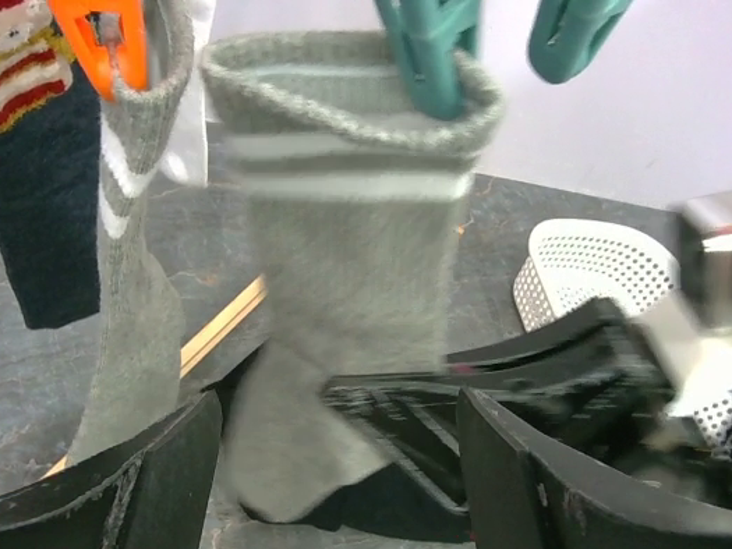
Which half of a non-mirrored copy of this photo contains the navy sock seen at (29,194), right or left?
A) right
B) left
B
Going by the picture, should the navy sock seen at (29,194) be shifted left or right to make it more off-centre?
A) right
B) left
B
